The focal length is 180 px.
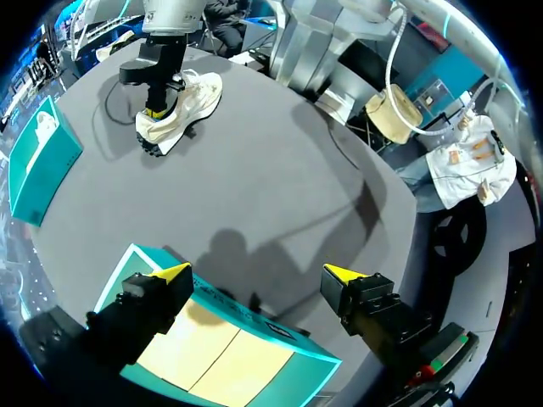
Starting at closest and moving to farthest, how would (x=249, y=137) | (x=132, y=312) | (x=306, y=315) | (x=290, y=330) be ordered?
(x=132, y=312) → (x=290, y=330) → (x=306, y=315) → (x=249, y=137)

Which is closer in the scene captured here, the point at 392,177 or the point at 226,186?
the point at 226,186

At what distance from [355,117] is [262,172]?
166.2 cm

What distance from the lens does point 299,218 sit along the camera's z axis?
1.315ft

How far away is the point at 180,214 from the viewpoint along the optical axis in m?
0.338

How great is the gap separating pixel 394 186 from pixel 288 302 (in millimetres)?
536

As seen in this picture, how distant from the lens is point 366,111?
1.328 meters

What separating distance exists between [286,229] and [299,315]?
0.649ft

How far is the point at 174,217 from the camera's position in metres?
0.333

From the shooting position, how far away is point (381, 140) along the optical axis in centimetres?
164.7

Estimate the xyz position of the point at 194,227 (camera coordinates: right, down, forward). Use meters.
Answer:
(-0.143, 0.049, 0.339)

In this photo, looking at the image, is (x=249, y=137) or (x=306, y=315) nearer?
(x=306, y=315)

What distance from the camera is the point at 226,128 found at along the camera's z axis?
1.389ft

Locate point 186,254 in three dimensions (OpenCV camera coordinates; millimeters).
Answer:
(-157, 101, 319)

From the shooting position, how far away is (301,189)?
16.65 inches

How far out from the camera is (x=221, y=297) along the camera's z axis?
262mm

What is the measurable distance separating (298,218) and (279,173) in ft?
0.374

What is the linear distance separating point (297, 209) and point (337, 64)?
3.486 ft

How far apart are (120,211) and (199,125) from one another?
28.6 cm

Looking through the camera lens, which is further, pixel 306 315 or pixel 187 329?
pixel 306 315

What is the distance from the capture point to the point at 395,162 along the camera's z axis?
167.9cm

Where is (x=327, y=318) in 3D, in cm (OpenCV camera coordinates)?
(14.7, 27.4, 34.5)

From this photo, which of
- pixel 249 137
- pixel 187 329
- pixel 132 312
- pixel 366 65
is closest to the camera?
pixel 132 312
